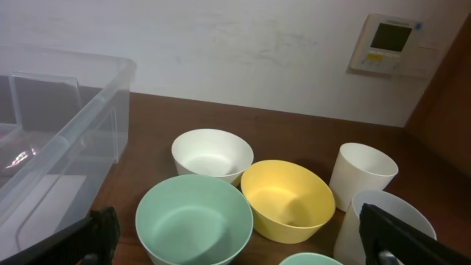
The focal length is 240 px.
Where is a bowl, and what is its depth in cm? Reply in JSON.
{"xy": [288, 194], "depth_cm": 35.2}
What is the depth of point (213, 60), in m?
0.565
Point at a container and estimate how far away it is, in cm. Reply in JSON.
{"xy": [64, 87], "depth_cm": 37.4}
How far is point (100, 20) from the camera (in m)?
0.519
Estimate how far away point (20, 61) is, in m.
0.355
